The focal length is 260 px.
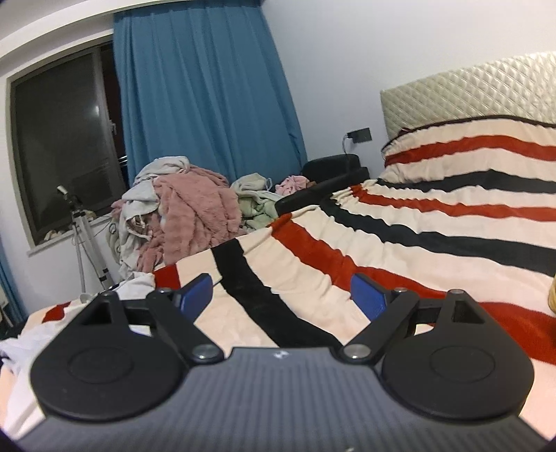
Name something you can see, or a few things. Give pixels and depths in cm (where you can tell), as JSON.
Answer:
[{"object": "tripod", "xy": [83, 239], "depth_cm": 121.3}, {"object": "striped bedspread", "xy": [383, 244], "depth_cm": 58.1}, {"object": "white garment", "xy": [20, 344]}, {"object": "quilted headboard", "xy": [469, 94], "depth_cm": 81.6}, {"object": "blue curtain", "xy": [209, 105], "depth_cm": 181.0}]

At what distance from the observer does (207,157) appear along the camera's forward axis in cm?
185.5

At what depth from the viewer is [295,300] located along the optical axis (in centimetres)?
44.8

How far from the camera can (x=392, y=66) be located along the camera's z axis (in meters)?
1.194

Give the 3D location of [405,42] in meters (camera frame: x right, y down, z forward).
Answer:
(0.662, -0.939, 1.048)

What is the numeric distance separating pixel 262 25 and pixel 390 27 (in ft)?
4.496

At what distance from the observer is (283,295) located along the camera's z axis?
483 millimetres

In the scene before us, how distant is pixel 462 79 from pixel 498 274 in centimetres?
98.2

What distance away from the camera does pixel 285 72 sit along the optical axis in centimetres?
203.9

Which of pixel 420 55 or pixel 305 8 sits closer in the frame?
pixel 420 55

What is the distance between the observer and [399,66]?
1157 millimetres

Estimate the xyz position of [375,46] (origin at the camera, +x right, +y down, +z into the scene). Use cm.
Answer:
(55.0, -100.7, 121.9)

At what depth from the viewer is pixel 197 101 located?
177.0cm

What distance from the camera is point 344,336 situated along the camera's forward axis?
1.076 ft

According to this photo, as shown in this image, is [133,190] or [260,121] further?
[260,121]

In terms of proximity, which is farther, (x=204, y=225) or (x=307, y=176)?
(x=307, y=176)

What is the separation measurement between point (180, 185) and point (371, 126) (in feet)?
4.001

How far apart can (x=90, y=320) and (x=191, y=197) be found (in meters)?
1.308
